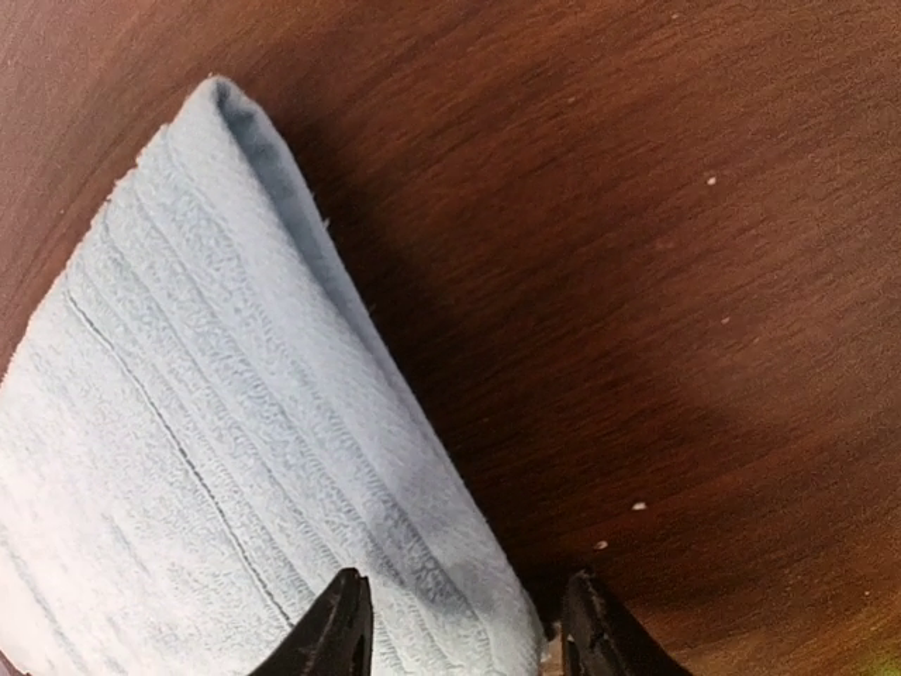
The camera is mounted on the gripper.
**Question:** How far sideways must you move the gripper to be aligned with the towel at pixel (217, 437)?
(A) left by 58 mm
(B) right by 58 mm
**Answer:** A

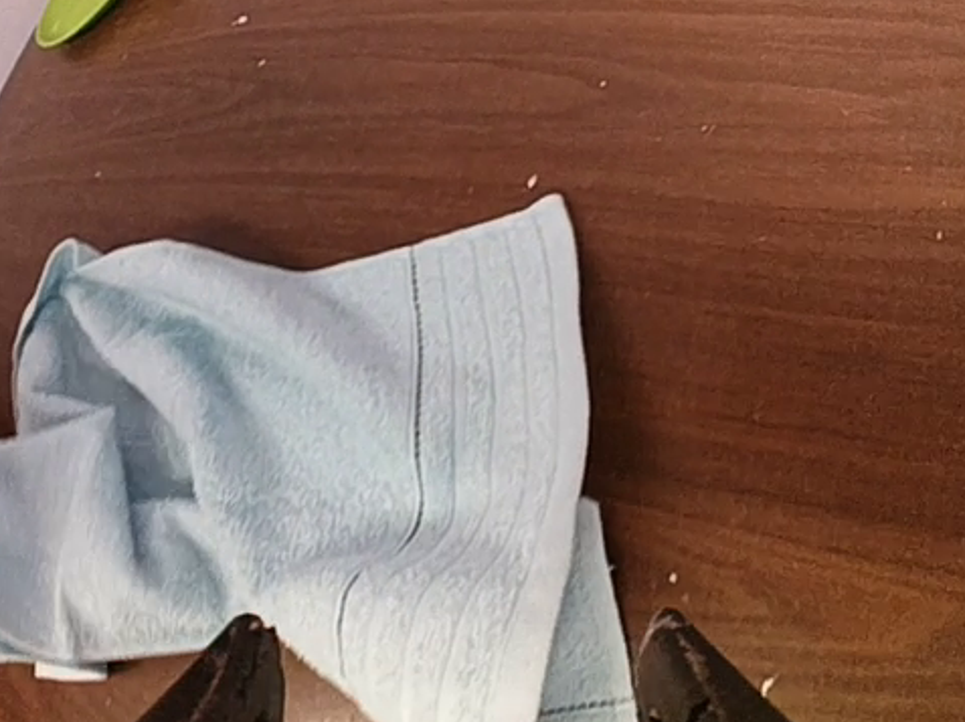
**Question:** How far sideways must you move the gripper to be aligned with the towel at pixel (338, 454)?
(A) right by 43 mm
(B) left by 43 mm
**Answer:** B

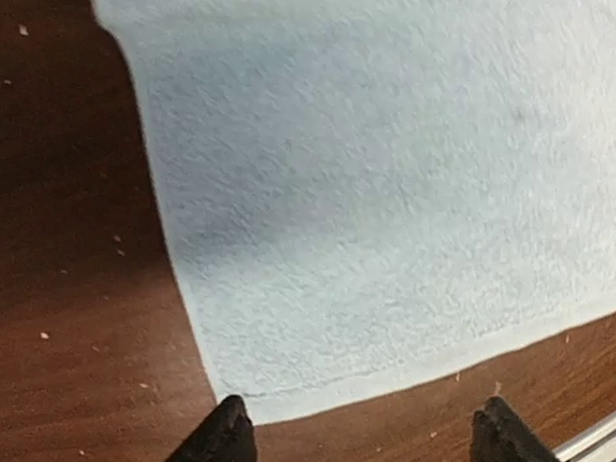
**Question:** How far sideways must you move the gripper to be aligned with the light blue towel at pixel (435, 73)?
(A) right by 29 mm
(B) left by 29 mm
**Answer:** A

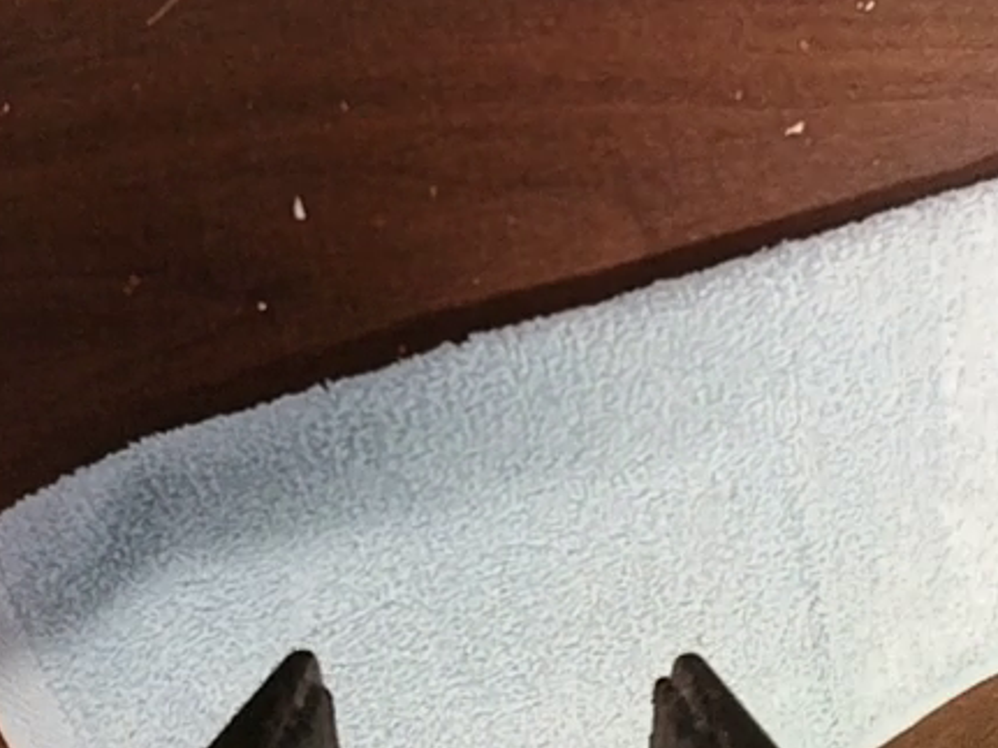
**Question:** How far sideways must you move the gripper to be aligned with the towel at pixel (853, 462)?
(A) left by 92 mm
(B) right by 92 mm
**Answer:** B

